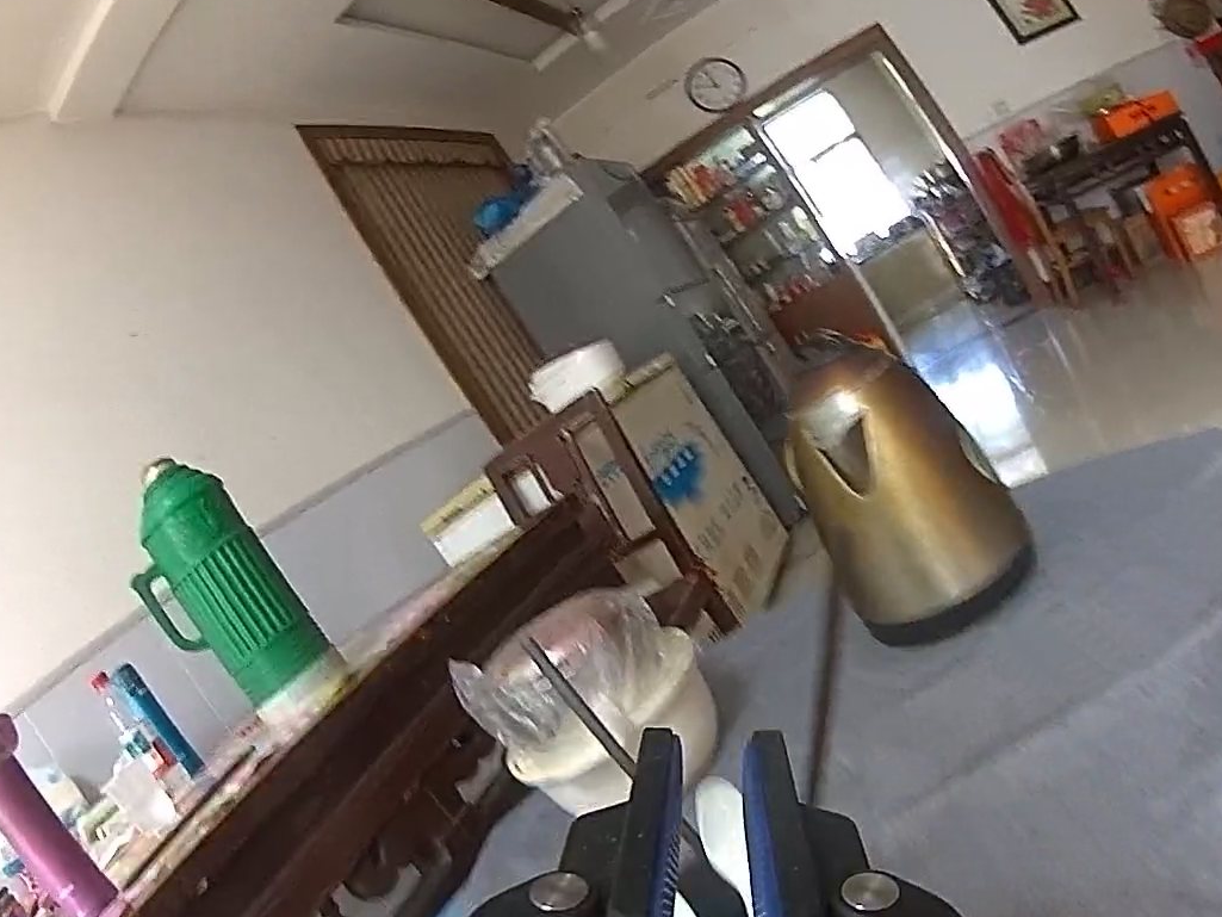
Prompt: If I put my fingers on the right side of the green jug, from the camera's view, are they between the green jug and the bronze kettle?
Response: yes

Prompt: After the bronze kettle and the green jug trade places, the bronze kettle ends up on which side of where it started in the image, right or left?
Response: left

